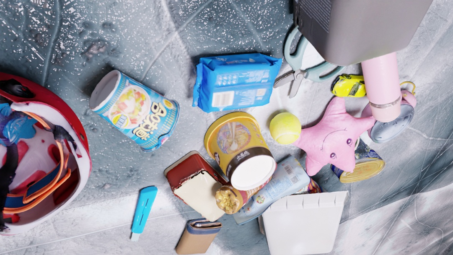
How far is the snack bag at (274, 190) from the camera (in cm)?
87.2
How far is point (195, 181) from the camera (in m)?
0.77
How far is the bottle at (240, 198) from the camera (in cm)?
81.2
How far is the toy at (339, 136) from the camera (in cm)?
86.4
